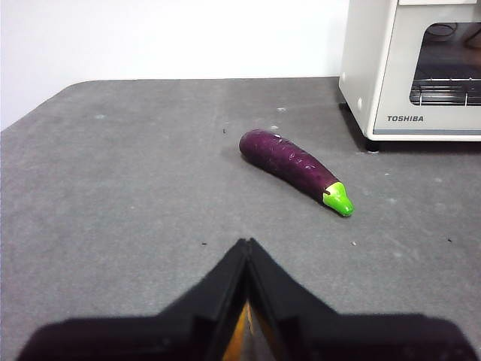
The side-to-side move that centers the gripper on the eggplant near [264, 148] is 2.0 centimetres right.
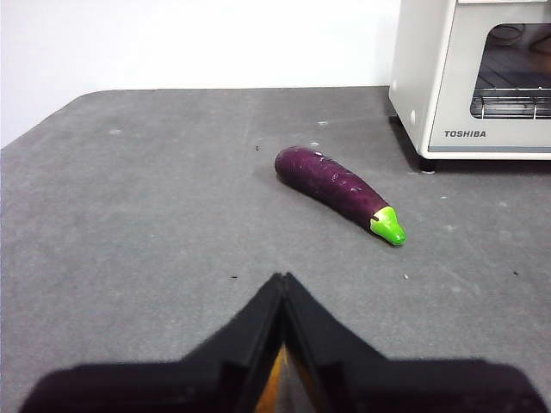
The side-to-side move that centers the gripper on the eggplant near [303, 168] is 2.0 centimetres right.
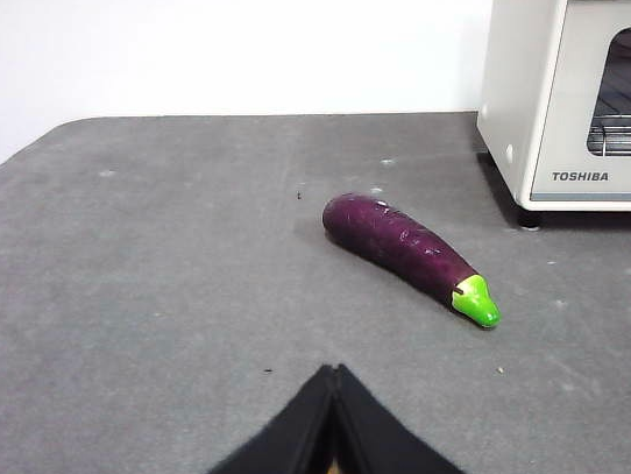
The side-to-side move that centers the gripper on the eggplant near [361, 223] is 2.0 centimetres right.
